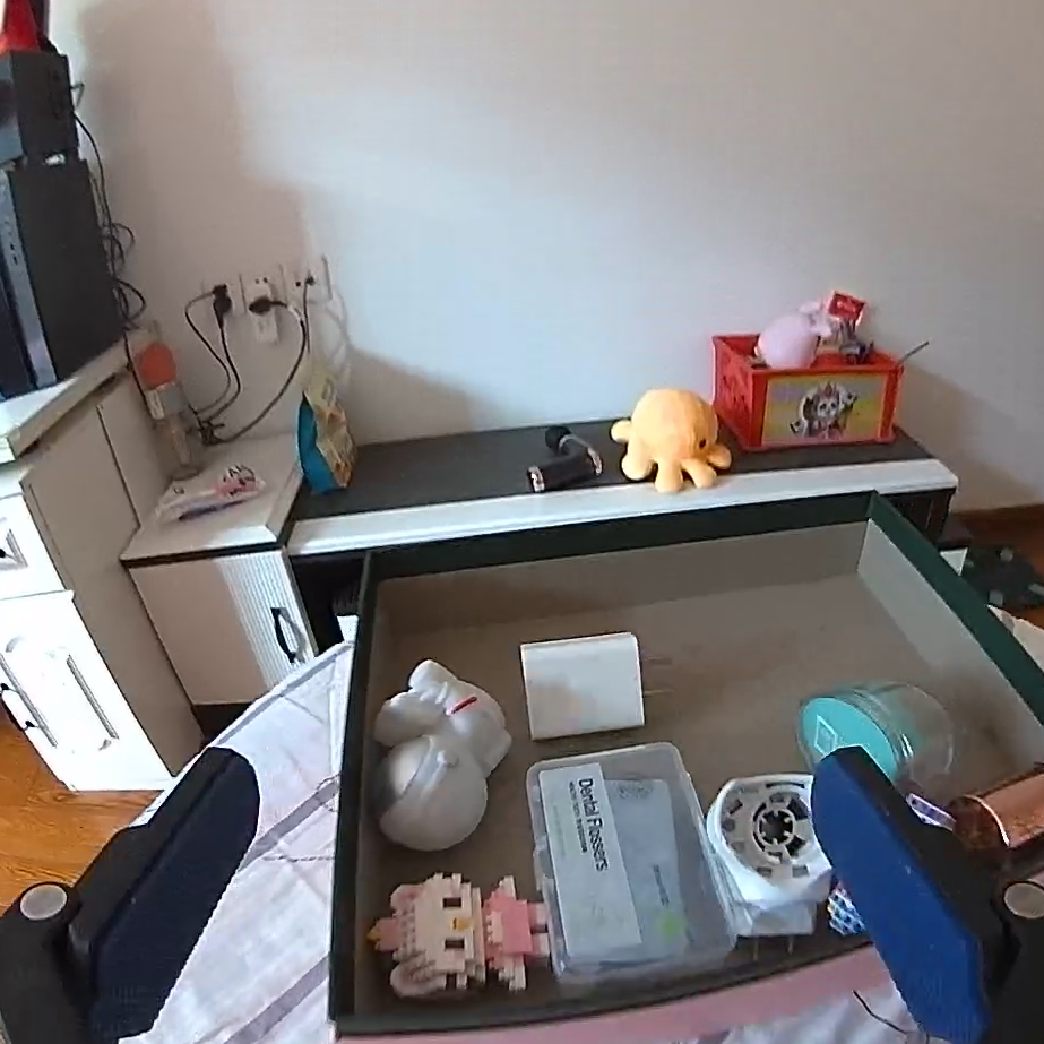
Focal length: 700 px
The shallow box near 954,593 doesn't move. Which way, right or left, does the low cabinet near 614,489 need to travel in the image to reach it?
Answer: Right
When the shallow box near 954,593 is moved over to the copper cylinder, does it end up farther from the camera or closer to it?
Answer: Closer
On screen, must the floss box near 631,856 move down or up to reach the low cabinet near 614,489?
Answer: Up
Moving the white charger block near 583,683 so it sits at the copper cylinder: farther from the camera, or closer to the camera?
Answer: Closer
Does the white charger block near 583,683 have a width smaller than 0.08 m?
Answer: Yes
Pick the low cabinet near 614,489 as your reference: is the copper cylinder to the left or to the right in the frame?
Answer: Right
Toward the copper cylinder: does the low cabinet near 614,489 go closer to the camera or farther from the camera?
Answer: Closer
